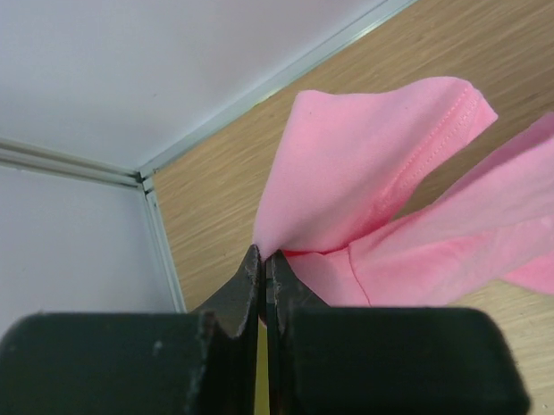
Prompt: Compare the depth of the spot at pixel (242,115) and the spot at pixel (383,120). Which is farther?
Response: the spot at pixel (242,115)

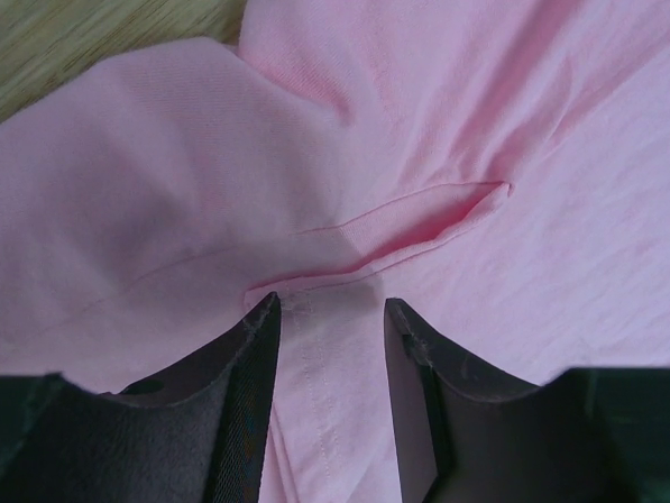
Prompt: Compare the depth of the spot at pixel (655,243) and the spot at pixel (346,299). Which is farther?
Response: the spot at pixel (655,243)

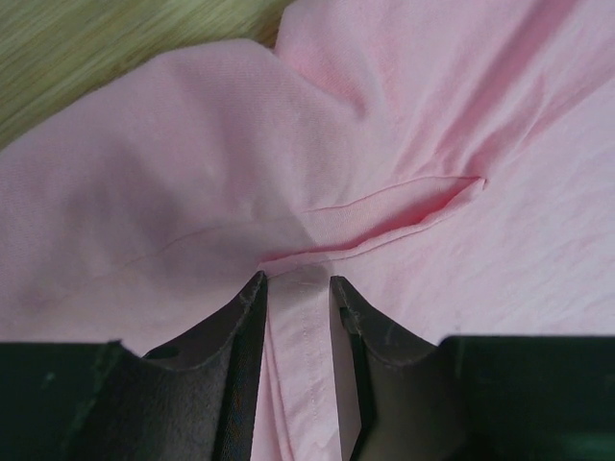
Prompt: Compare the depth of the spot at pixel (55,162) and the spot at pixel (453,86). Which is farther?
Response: the spot at pixel (453,86)

